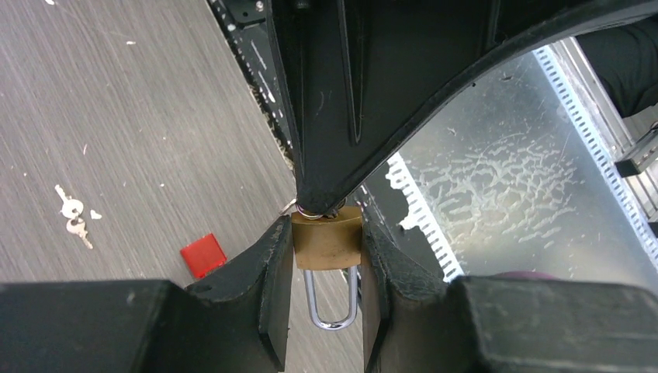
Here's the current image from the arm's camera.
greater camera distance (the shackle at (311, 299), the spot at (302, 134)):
shackle at (311, 299)
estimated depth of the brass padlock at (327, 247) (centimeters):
13.9
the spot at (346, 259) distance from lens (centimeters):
14.2
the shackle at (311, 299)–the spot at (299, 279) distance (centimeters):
19.7
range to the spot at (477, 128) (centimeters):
47.9
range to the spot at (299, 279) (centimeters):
35.8
